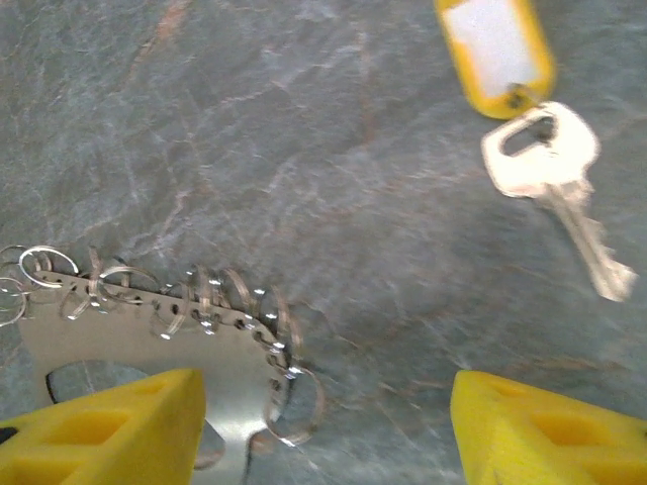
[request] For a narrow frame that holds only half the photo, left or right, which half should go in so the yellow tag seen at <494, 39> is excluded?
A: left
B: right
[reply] A
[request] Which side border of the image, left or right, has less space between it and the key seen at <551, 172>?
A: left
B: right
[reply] B
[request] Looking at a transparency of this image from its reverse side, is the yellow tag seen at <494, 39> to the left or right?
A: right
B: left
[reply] B
